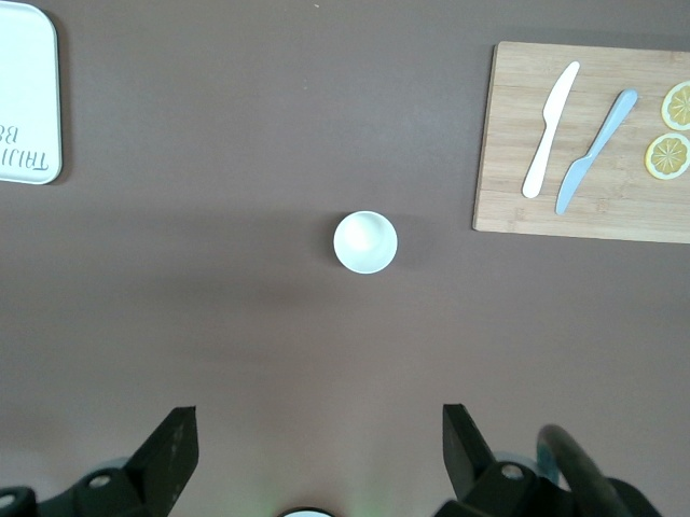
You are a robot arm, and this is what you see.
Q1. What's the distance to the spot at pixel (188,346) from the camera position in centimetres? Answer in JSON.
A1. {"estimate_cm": 61.6}

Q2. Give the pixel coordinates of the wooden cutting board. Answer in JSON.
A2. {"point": [588, 141]}

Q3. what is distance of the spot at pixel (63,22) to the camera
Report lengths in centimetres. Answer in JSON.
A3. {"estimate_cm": 52.2}

